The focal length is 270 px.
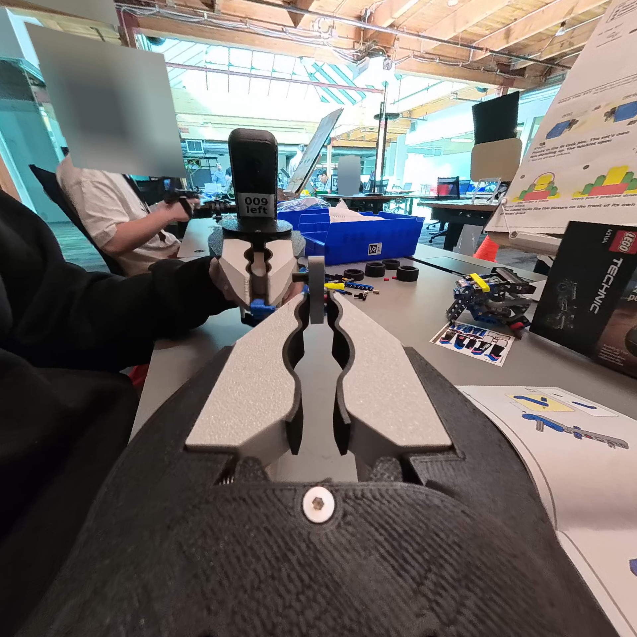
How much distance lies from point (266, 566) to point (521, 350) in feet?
1.21

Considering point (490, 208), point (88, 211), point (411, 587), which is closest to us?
point (411, 587)

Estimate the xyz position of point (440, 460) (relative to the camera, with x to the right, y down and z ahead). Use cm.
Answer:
(2.8, 3.2, 6.1)

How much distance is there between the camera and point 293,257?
231mm

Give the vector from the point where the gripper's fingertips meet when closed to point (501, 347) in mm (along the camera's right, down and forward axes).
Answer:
(220, 50, 169)

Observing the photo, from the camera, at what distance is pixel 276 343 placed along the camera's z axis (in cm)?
9.5

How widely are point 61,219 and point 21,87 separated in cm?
167.7

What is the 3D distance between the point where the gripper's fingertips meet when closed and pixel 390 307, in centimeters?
30.3

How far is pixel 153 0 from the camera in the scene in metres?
3.61

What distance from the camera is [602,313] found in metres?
0.28

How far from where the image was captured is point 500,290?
1.152 feet

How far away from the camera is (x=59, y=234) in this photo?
403.6 centimetres

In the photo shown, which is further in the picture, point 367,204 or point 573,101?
point 367,204

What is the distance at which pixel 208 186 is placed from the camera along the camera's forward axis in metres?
4.90

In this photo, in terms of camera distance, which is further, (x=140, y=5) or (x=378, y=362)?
(x=140, y=5)

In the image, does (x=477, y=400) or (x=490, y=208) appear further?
(x=490, y=208)

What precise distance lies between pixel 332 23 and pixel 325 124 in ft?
15.87

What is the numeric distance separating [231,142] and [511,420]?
31.9cm

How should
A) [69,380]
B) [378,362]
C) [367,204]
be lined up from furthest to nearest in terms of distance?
[367,204] > [69,380] > [378,362]

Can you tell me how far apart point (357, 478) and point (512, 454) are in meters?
0.14

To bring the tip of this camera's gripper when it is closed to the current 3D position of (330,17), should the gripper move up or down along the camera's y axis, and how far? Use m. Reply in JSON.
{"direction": "up", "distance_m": 4.217}

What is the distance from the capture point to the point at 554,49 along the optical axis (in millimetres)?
4973

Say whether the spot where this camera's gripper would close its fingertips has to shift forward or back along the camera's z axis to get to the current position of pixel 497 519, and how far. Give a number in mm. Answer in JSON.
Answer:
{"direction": "back", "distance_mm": 101}

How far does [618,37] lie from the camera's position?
1.329ft

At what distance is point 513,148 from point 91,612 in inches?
88.93

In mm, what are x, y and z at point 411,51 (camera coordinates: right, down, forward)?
(1727, -4971, 4977)

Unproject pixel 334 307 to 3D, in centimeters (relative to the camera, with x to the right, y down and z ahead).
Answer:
(0.7, -0.5, 11.9)
